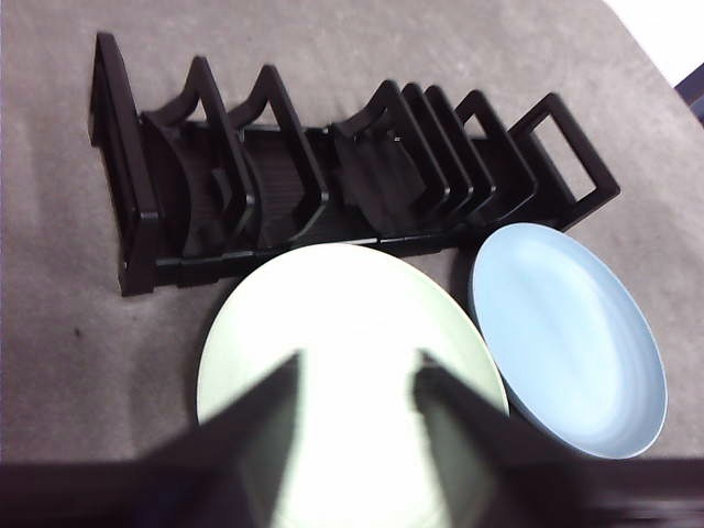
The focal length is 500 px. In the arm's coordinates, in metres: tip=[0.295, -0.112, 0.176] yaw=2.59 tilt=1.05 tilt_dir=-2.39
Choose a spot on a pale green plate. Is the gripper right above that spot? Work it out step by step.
Pale green plate: at (340, 363)
Going straight down, the gripper lands at: (221, 495)
Offset right in the image: about 0.062 m
Offset up in the image: about 0.083 m
Image right, in the arm's axes = (cos(yaw), sin(yaw)) = (cos(2.59), sin(2.59)) = (-0.852, 0.524)
Image up, in the arm's axes = (-sin(yaw), cos(yaw)) = (-0.524, -0.852)
Move = offset right * image right + offset up * image up = 0.062 * (-0.852, 0.524) + 0.083 * (-0.524, -0.852) = (-0.096, -0.038) m
Goal = tip + move = (0.295, -0.112) + (-0.096, -0.038) = (0.199, -0.150) m
Distance to move = sqrt((-0.096)^2 + (-0.038)^2) = 0.103 m
Lined up (within 0.02 m)? 0.103 >= 0.02, so no
